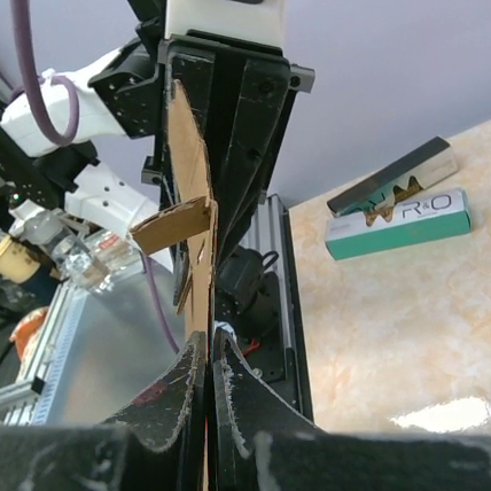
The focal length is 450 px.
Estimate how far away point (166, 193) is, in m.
0.27
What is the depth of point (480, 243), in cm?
55.9
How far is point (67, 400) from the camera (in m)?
0.80
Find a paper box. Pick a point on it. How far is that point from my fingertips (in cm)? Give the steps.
Where the fingertips would meet: pixel (212, 340), depth ≈ 14.9 cm
Paper box: pixel (434, 217), depth ≈ 57.3 cm
Forward = object depth - fingertip depth = 57.3 - 14.9 = 42.4 cm
Right of the fingertips ≈ 27.3 cm
Down from the fingertips ≈ -9.9 cm
Distance = √(forward² + right² + down²) = √(42.4² + 27.3² + (-9.9)²) = 51.4 cm
